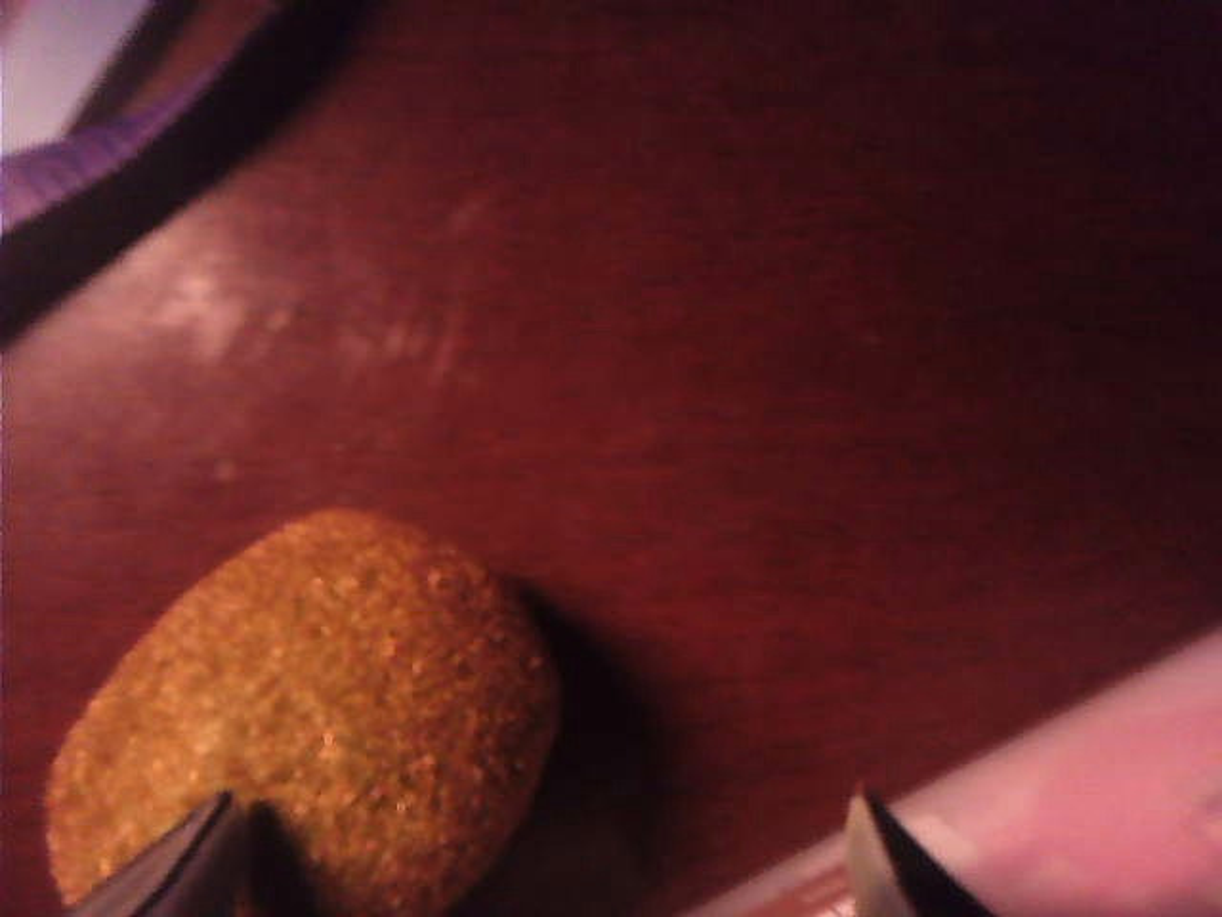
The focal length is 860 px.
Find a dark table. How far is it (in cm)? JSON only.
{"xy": [766, 381], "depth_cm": 17.3}
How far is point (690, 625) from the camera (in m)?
0.167
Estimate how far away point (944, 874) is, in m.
0.083
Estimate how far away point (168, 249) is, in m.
0.158
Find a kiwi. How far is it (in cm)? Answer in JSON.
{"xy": [314, 709], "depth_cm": 10.8}
